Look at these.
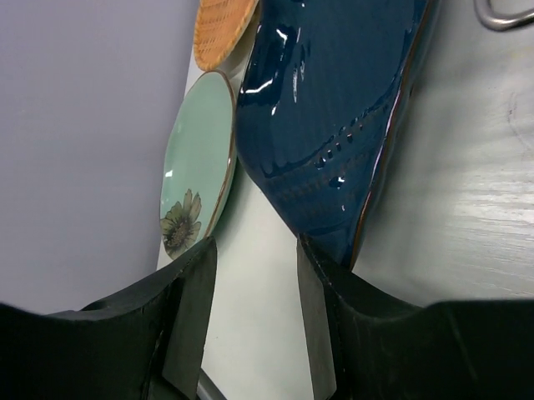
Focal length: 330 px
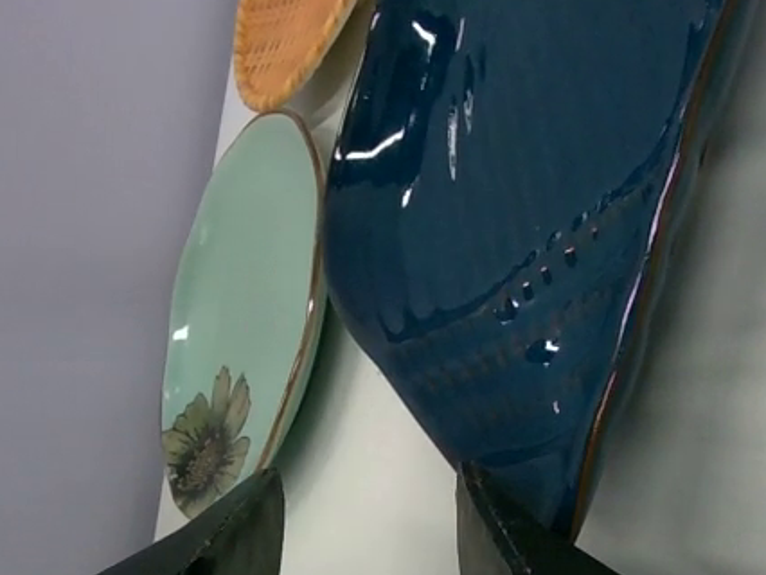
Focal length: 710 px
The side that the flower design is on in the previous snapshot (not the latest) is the left.
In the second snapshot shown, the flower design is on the left.
